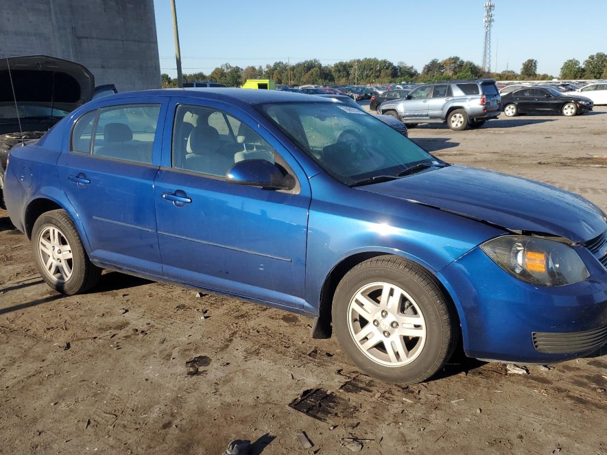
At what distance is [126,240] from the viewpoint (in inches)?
163

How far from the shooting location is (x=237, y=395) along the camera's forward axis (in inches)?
121

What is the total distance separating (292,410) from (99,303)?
7.74 ft

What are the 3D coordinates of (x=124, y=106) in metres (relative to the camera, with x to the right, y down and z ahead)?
(-1.43, -0.96, 4.36)

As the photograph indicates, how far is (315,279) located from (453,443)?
121cm

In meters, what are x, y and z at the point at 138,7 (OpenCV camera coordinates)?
(-9.37, -12.55, 31.36)

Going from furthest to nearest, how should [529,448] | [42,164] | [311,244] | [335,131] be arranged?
[42,164], [335,131], [311,244], [529,448]

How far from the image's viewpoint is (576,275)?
2.86 metres

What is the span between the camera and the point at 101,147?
14.4 ft

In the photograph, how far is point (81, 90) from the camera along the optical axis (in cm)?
801

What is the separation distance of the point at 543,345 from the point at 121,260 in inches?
121

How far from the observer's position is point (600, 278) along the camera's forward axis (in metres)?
2.92

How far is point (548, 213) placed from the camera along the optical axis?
3.18 meters

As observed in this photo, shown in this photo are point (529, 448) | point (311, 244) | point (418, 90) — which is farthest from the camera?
point (418, 90)

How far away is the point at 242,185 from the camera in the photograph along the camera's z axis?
3523 millimetres

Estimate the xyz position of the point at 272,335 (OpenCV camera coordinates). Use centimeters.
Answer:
(-22, 77, 385)

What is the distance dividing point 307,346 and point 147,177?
167 cm

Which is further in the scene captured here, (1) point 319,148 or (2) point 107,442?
(1) point 319,148

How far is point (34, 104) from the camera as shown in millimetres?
7816

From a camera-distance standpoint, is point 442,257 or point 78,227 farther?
point 78,227

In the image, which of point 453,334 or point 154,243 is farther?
point 154,243

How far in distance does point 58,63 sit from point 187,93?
13.9 ft

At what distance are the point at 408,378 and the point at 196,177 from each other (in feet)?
6.35
